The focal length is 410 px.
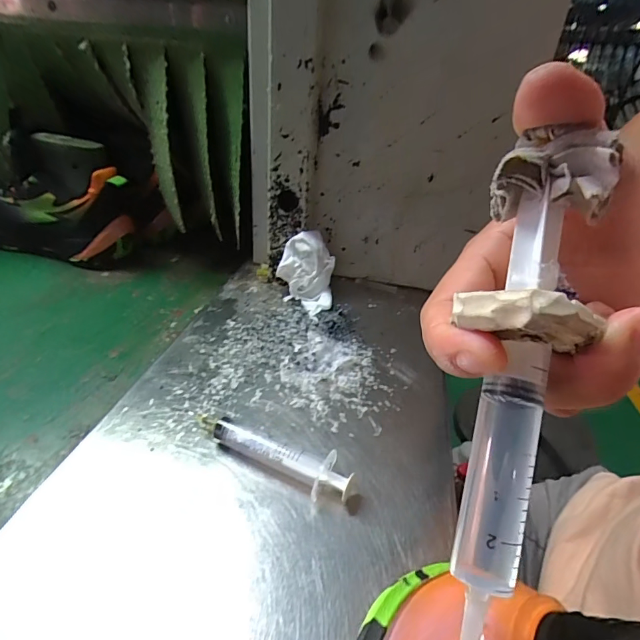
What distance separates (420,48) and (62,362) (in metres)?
0.419

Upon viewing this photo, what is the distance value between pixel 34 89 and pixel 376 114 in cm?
38.7

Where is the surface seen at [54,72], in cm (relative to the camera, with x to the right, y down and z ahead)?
(-29.5, -27.5, 45.8)

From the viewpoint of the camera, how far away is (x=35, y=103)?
1.555ft

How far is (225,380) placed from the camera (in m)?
0.322

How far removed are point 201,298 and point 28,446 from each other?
222 millimetres

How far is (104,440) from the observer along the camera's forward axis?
0.873 ft

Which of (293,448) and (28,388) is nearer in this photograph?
(293,448)

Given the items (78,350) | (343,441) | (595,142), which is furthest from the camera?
(78,350)

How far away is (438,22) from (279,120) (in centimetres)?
15.6

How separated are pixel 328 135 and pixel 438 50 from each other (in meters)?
0.118

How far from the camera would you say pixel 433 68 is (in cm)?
36.7

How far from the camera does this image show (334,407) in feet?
1.003

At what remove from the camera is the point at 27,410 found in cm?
31.7

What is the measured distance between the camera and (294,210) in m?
0.414

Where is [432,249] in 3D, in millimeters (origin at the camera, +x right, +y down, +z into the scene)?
(122, -76, 447)

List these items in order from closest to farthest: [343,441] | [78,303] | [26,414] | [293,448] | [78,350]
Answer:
1. [293,448]
2. [343,441]
3. [26,414]
4. [78,350]
5. [78,303]

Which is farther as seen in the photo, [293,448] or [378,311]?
[378,311]

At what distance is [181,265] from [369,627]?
483 mm

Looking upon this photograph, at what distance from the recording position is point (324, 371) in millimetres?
335

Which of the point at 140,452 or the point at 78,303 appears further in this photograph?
the point at 78,303

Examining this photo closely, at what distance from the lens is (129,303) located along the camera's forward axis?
0.453 metres

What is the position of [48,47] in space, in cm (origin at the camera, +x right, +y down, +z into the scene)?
(-28.3, -28.4, 42.9)
